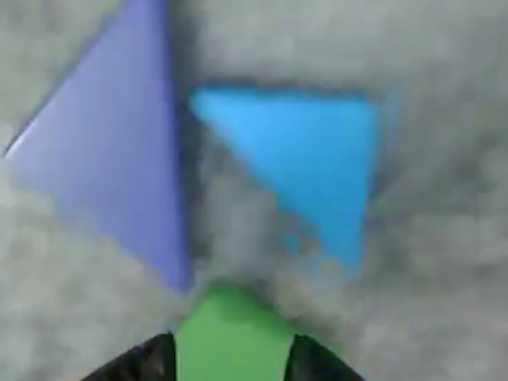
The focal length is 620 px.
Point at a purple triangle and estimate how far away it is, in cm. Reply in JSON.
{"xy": [97, 147], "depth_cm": 11.8}
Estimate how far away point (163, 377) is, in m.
0.116
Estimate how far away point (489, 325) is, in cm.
14.2
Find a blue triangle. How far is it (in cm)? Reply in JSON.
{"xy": [307, 142], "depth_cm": 11.5}
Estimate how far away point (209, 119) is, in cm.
11.6
